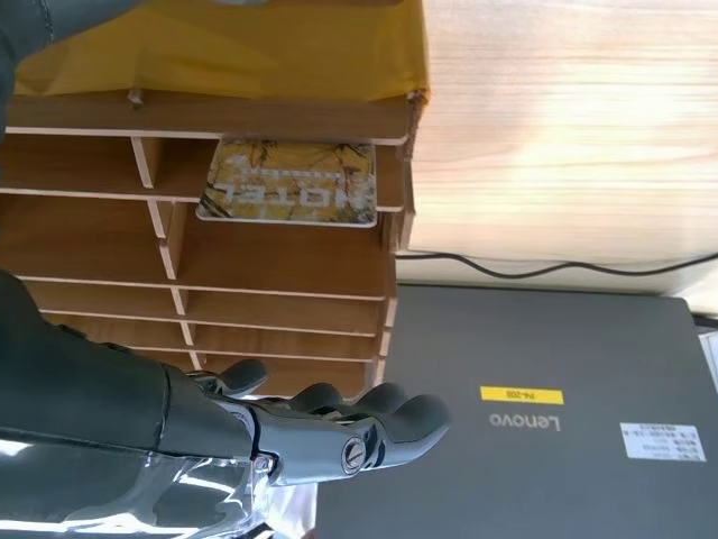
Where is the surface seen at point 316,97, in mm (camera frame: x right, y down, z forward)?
(-15, -62, 173)

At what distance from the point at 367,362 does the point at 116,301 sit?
132 millimetres

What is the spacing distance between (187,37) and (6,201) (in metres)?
0.139

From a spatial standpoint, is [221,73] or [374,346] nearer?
[221,73]

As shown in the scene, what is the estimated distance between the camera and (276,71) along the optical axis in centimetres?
16.7

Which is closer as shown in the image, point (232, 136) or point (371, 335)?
point (232, 136)

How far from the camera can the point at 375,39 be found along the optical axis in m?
0.164

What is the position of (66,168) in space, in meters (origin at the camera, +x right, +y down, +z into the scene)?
(-0.115, -0.040, 0.181)

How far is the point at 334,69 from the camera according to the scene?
168 millimetres

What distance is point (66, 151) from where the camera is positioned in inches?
7.33

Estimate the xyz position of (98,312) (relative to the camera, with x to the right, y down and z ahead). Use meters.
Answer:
(-0.126, 0.021, 0.223)

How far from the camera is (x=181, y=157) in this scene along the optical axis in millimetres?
186

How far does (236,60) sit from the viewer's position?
6.43 inches

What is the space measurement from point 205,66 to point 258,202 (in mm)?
57

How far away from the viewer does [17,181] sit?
17.7cm

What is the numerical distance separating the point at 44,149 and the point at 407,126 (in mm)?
145

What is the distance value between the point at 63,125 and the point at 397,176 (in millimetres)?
121

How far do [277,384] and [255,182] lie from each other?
147mm

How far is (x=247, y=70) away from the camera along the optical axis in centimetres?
16.6

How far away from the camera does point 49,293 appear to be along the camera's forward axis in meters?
0.221

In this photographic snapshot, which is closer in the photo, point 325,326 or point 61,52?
point 61,52
